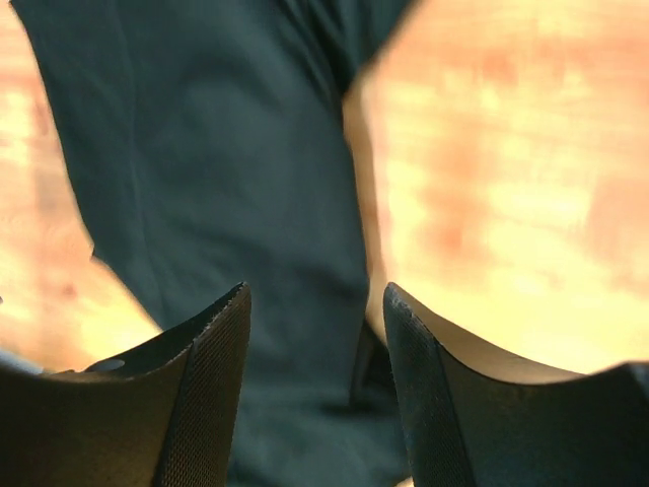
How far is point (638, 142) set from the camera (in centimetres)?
20.3

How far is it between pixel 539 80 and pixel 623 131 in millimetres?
50

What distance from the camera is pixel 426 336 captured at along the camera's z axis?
95 millimetres

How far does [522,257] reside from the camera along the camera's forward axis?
0.237 meters

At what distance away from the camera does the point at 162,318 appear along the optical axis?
0.343m

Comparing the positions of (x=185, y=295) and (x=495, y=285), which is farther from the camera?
(x=185, y=295)

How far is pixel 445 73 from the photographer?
0.744 ft

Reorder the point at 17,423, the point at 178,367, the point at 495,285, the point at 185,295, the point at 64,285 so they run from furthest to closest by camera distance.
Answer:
the point at 64,285, the point at 185,295, the point at 495,285, the point at 178,367, the point at 17,423

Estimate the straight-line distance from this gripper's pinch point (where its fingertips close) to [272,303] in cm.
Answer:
15.1

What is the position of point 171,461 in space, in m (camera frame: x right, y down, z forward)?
(-0.028, 0.041, 0.073)

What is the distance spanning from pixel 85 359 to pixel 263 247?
0.859 feet

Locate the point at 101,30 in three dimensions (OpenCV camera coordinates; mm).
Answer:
(-169, -163, 300)

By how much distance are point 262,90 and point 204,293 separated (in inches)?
6.45

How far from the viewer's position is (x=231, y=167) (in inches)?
11.30

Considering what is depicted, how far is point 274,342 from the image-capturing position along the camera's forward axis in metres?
0.296

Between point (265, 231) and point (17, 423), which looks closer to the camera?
point (17, 423)

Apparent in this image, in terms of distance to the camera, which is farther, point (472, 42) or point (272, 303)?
point (272, 303)

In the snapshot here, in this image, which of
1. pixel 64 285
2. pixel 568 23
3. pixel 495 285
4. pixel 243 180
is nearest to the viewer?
pixel 568 23

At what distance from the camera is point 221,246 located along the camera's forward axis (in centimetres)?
30.6

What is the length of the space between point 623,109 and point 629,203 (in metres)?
0.050

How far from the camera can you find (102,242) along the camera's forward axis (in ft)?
1.147

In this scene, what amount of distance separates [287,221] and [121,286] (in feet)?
0.618

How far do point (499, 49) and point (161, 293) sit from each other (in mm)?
304

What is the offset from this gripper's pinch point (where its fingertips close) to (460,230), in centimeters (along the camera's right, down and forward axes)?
(8.9, -2.7, 9.6)

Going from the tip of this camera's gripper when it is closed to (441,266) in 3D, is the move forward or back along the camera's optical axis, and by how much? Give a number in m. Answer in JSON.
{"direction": "forward", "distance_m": 0.106}

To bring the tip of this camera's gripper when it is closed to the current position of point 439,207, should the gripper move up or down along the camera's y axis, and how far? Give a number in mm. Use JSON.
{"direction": "up", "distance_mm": 42}

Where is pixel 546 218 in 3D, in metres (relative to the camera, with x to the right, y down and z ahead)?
(0.132, -0.014, 0.227)
